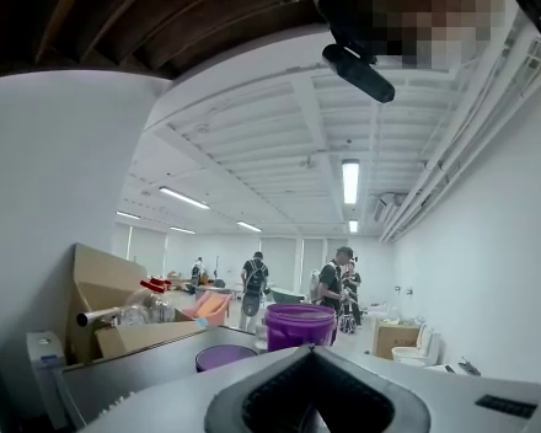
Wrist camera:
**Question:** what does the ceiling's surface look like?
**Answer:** it's white with ridged lines running across it and beams and pipes along it.

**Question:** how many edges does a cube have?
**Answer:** a cube has 12 edges.

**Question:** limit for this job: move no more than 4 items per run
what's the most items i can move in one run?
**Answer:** 4 items

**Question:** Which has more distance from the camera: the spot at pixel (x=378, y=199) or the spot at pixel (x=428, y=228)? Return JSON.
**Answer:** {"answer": "spot at pixel (x=378, y=199)"}

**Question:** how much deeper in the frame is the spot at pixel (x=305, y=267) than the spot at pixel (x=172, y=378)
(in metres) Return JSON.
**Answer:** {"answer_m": 4.37}

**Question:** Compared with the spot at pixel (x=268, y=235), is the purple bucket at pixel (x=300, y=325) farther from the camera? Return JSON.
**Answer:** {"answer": false}

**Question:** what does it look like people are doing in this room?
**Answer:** a few people seem to be standing around working with gear strapped on, but the exact task isn't clear.

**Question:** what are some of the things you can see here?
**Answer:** buckets, cardboard boxes, a toilet, people, ceiling lights

